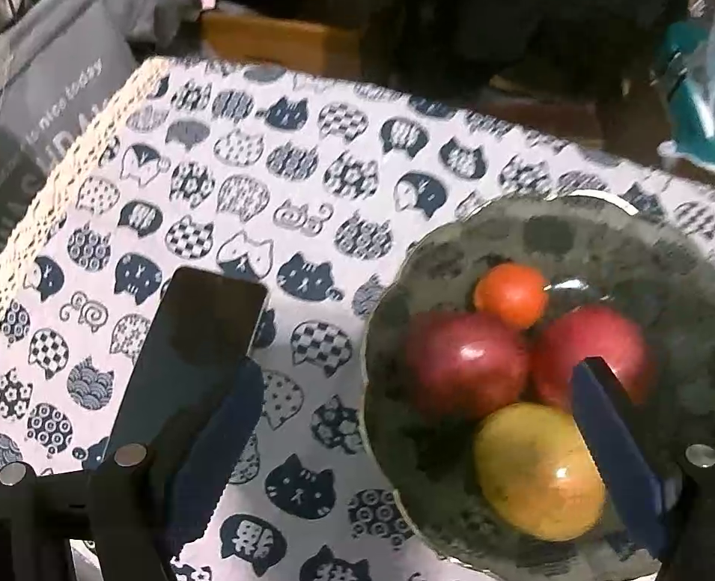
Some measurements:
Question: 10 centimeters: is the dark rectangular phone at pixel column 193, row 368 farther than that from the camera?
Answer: Yes

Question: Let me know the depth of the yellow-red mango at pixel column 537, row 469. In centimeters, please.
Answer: 19.0 centimeters

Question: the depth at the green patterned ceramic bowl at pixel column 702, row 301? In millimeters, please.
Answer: 253 millimeters

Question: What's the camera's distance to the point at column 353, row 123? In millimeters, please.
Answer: 354 millimeters

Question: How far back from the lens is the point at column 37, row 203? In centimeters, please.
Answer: 32.7 centimeters

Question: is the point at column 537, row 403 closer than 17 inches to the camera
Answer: Yes

